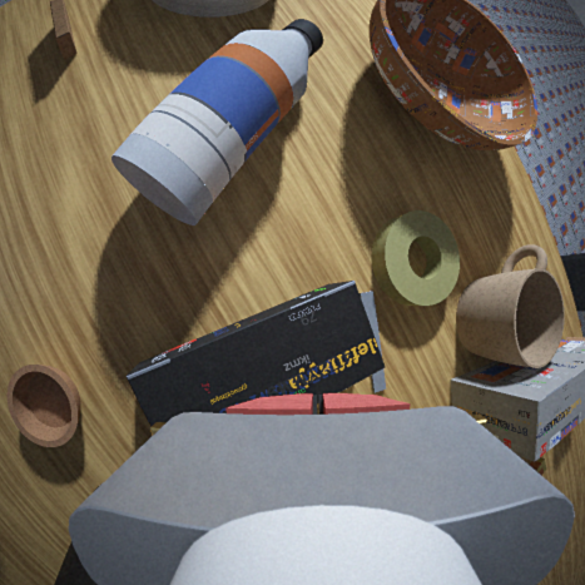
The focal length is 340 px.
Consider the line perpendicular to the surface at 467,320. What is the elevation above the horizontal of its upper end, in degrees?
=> 6 degrees
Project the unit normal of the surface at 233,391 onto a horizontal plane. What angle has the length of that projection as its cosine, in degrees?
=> 90 degrees
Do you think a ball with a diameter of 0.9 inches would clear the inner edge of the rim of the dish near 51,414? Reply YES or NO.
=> YES
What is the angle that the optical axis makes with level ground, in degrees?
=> 74 degrees
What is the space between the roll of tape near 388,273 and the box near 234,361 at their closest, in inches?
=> 1.5 inches
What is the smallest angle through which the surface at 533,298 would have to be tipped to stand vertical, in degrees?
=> 3 degrees
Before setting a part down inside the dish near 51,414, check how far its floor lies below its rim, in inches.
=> 0.6 inches
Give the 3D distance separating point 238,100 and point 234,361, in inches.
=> 5.3 inches
